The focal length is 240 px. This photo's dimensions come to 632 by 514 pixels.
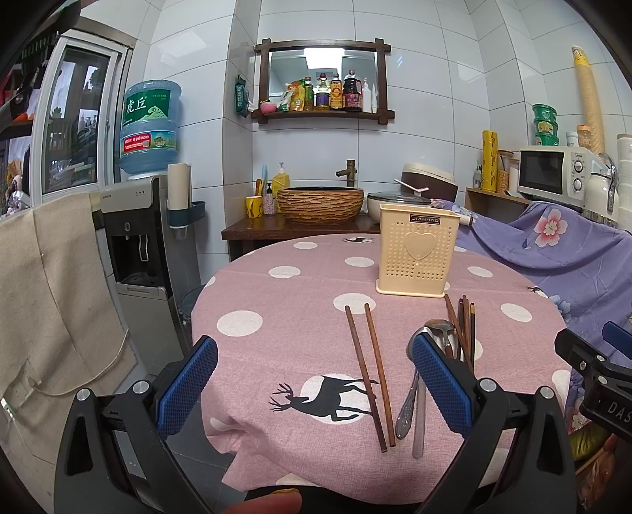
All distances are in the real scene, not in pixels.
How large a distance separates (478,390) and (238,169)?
1.215 meters

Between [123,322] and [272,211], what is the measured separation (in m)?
0.942

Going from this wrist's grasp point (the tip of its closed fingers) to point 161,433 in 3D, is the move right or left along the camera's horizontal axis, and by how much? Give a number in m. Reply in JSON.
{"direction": "left", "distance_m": 0.049}

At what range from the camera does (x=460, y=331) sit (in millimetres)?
293

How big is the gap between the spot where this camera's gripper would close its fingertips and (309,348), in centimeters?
18.3

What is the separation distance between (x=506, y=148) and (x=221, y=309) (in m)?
1.605

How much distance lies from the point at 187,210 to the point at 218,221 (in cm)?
21.8

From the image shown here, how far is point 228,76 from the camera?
0.774 meters

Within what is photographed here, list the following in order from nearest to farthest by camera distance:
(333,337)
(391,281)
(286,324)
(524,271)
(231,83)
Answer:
(333,337), (286,324), (391,281), (524,271), (231,83)

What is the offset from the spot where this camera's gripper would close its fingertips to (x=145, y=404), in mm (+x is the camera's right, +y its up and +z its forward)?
(-56, -11, -75)

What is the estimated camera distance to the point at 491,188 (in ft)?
3.465

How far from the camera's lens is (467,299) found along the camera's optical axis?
1.247 ft

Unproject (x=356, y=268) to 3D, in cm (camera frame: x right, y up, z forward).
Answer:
(9.2, -0.5, 55.0)

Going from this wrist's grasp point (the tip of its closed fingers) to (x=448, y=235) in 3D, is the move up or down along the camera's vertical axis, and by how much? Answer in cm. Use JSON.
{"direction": "up", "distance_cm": 8.7}

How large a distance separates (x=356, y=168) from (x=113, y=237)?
1.210 meters

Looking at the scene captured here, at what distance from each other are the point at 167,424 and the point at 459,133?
1.659 meters

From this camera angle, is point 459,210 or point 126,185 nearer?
point 126,185

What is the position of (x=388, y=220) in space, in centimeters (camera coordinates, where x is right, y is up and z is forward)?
(12.1, 7.5, 38.3)

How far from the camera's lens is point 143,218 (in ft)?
2.292

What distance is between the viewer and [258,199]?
3.865ft

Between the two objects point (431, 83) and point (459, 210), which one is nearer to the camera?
point (459, 210)

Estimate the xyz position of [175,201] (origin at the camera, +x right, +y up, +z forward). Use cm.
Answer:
(-50.1, 22.9, 74.0)

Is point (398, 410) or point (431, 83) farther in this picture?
point (431, 83)

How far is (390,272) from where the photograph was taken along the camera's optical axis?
1.377 feet

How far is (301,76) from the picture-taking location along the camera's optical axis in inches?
42.90

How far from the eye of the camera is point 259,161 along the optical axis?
4.154 ft

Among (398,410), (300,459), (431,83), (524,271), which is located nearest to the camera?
(300,459)
